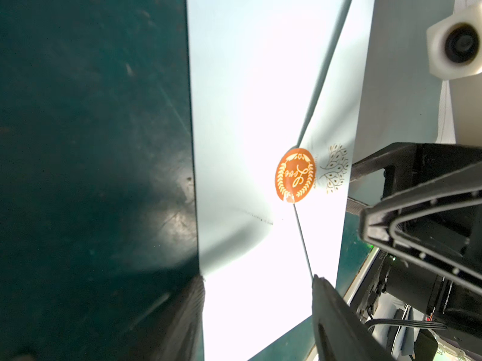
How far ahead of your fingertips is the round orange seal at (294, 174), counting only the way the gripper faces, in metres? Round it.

roughly 0.05 m

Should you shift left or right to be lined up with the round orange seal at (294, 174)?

right

